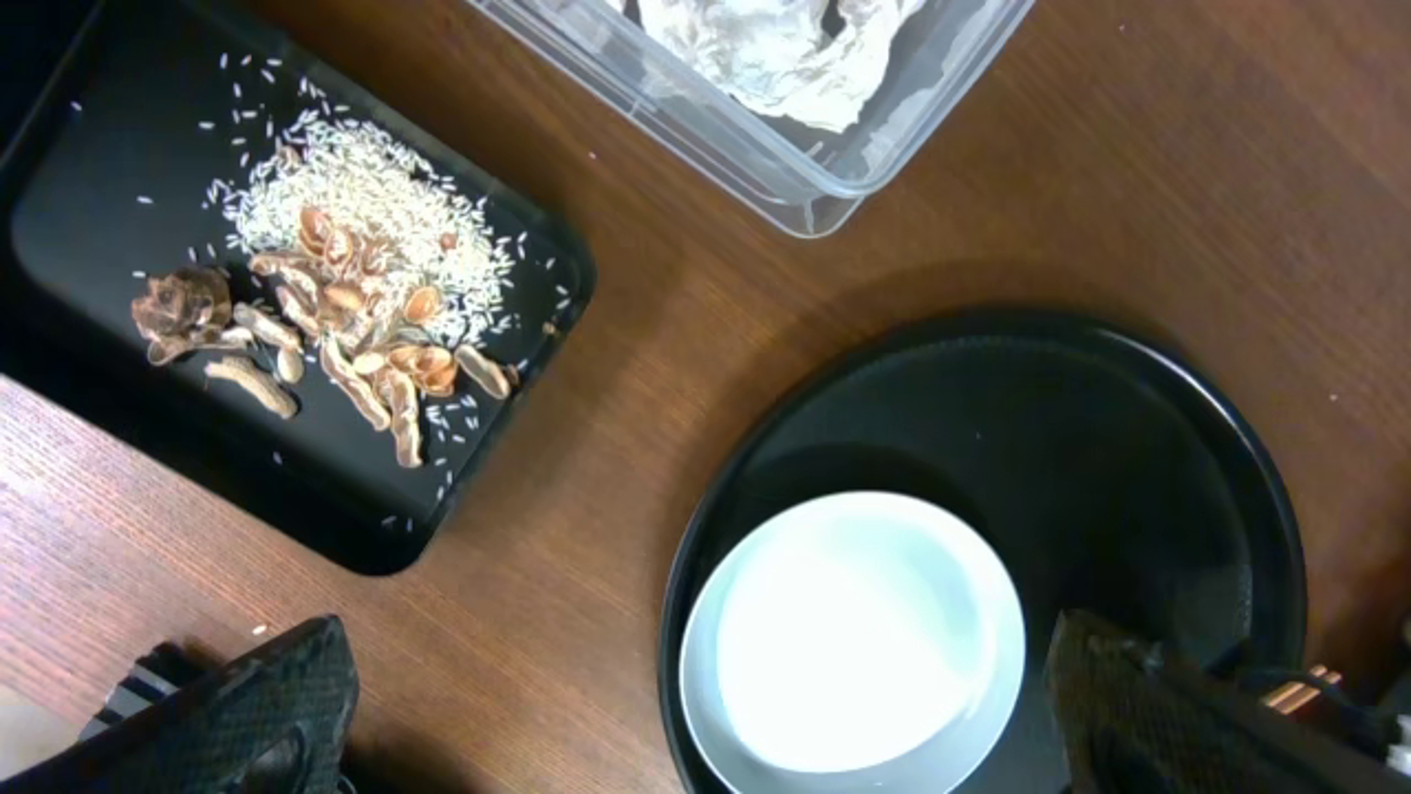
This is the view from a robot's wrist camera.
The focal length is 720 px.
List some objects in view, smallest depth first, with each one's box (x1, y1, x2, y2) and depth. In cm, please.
- brown dried peel: [130, 269, 231, 340]; 32.4 cm
- rectangular black tray: [0, 0, 595, 576]; 32.8 cm
- white rice pile: [223, 110, 514, 346]; 33.7 cm
- crumpled white plastic bag: [639, 0, 926, 132]; 34.0 cm
- brown dried peel: [205, 357, 298, 419]; 34.1 cm
- clear plastic container: [467, 0, 1032, 238]; 36.1 cm
- white plate: [681, 492, 1025, 794]; 39.2 cm
- round black tray: [659, 311, 1305, 794]; 40.0 cm

